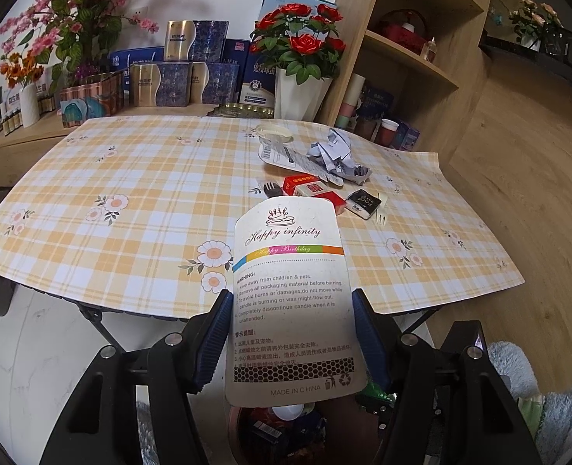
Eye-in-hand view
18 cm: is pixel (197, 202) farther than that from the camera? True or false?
true
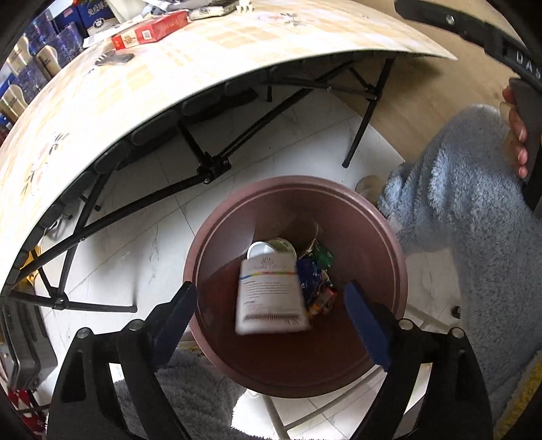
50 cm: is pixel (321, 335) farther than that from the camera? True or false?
false
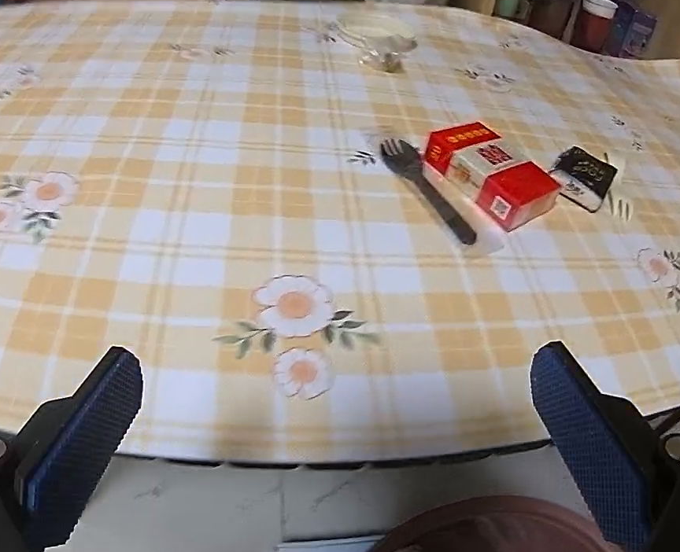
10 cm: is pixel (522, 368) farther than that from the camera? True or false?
true
